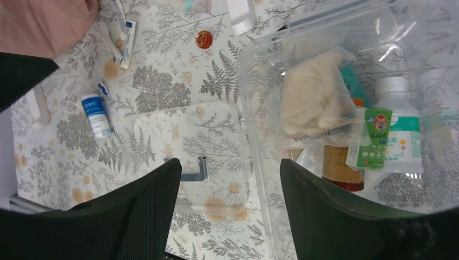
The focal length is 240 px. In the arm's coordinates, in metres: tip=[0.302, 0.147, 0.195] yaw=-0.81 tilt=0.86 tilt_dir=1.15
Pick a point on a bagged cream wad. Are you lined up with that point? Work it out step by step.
Bagged cream wad: pixel (311, 97)
Spot straight below the gripper: (280, 137)
Error right in the image ≈ 0.035 m
Error up in the image ≈ 0.044 m
Image right, in the arm's axes = (cos(yaw), sin(yaw)) = (cos(-0.81), sin(-0.81)) = (0.689, -0.724)
Image up, in the arm's axes = (-sin(yaw), cos(yaw)) = (0.724, 0.689)
Move = error right * image right + error up * image up = 0.035 * (0.689, -0.724) + 0.044 * (0.724, 0.689) = (0.056, 0.005) m
Target = tip + move = (0.302, 0.147) + (0.056, 0.005) = (0.358, 0.152) m
Distance to move = sqrt(0.056^2 + 0.005^2) = 0.056 m
Lined up (within 0.02 m)? 0.056 >= 0.02, so no
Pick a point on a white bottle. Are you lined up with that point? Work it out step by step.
White bottle: pixel (403, 138)
Spot straight below the gripper: (280, 137)
Error right in the image ≈ 0.119 m
Error up in the image ≈ 0.004 m
Image right, in the arm's axes = (cos(yaw), sin(yaw)) = (cos(-0.81), sin(-0.81)) = (0.689, -0.724)
Image up, in the arm's axes = (-sin(yaw), cos(yaw)) = (0.724, 0.689)
Move = error right * image right + error up * image up = 0.119 * (0.689, -0.724) + 0.004 * (0.724, 0.689) = (0.085, -0.083) m
Target = tip + move = (0.302, 0.147) + (0.085, -0.083) = (0.387, 0.064) m
Distance to move = sqrt(0.085^2 + (-0.083)^2) = 0.119 m
Lined up (within 0.02 m)? 0.119 >= 0.02, so no
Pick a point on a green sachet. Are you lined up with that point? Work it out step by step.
Green sachet: pixel (373, 138)
Spot straight below the gripper: (280, 137)
Error right in the image ≈ 0.093 m
Error up in the image ≈ 0.004 m
Image right, in the arm's axes = (cos(yaw), sin(yaw)) = (cos(-0.81), sin(-0.81)) = (0.689, -0.724)
Image up, in the arm's axes = (-sin(yaw), cos(yaw)) = (0.724, 0.689)
Move = error right * image right + error up * image up = 0.093 * (0.689, -0.724) + 0.004 * (0.724, 0.689) = (0.067, -0.065) m
Target = tip + move = (0.302, 0.147) + (0.067, -0.065) = (0.369, 0.082) m
Distance to move = sqrt(0.067^2 + (-0.065)^2) = 0.093 m
Lined up (within 0.02 m)? 0.093 >= 0.02, so no
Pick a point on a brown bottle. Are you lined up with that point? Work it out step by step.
Brown bottle: pixel (339, 168)
Spot straight below the gripper: (280, 137)
Error right in the image ≈ 0.064 m
Error up in the image ≈ -0.030 m
Image right, in the arm's axes = (cos(yaw), sin(yaw)) = (cos(-0.81), sin(-0.81)) = (0.689, -0.724)
Image up, in the arm's axes = (-sin(yaw), cos(yaw)) = (0.724, 0.689)
Move = error right * image right + error up * image up = 0.064 * (0.689, -0.724) + (-0.030) * (0.724, 0.689) = (0.022, -0.067) m
Target = tip + move = (0.302, 0.147) + (0.022, -0.067) = (0.324, 0.080) m
Distance to move = sqrt(0.022^2 + (-0.067)^2) = 0.071 m
Lined up (within 0.02 m)? 0.071 >= 0.02, so no
